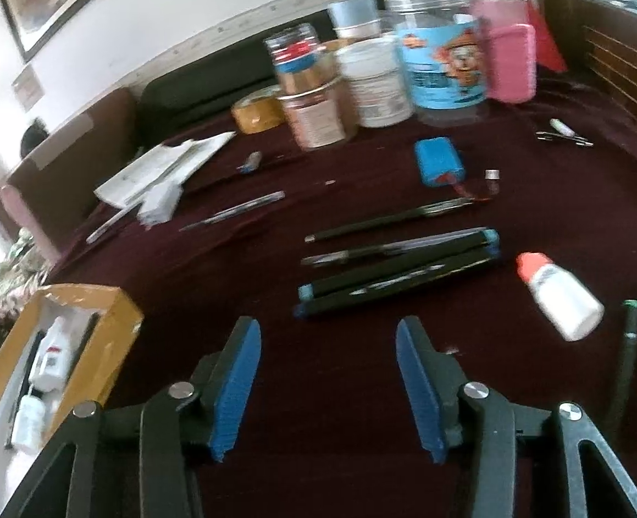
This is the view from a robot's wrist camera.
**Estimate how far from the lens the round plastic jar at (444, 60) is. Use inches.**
Its depth is about 11.7 inches.

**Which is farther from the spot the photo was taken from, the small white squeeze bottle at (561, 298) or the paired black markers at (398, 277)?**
The paired black markers, I'd say.

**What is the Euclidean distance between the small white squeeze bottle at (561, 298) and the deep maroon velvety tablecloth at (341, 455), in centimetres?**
Approximately 15.1 centimetres.

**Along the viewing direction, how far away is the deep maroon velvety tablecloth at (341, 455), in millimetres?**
About 164 millimetres.

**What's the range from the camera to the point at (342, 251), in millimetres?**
Depth: 264 millimetres.

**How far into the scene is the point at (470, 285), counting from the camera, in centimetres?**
About 21.1 centimetres from the camera.

